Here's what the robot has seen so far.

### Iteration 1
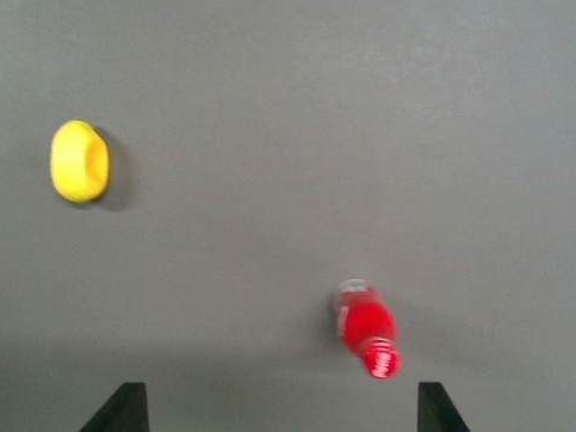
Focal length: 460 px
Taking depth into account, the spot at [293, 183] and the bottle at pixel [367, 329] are 8.0 inches apart.
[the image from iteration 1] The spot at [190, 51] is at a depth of 20.1 inches.
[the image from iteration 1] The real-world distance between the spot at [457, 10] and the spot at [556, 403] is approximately 18.8 inches.

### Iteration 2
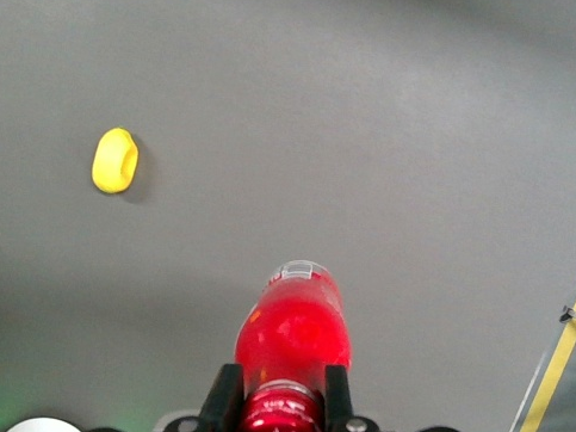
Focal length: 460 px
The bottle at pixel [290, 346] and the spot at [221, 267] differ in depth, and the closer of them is the bottle at pixel [290, 346].
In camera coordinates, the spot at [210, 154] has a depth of 25.3 inches.

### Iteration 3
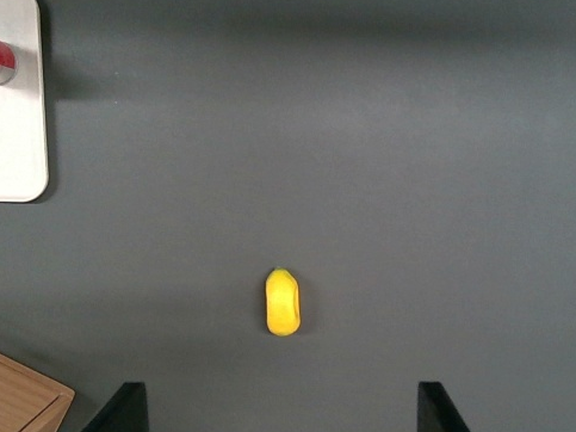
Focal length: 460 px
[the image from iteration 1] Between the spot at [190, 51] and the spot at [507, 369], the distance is 20.4 inches.
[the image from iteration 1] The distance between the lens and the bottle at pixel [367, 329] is 14.8 inches.
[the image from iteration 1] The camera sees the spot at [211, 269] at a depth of 20.7 inches.
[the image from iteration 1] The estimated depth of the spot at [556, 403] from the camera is 21.0 inches.
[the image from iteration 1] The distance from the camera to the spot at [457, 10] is 19.9 inches.
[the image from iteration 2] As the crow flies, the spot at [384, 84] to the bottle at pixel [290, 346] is 21.7 inches.
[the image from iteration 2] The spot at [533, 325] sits 27.0 inches from the camera.
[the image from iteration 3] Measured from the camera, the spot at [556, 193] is 23.5 inches away.
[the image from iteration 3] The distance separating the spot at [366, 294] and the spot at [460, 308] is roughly 5.2 inches.
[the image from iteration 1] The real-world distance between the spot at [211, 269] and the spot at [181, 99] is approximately 7.5 inches.
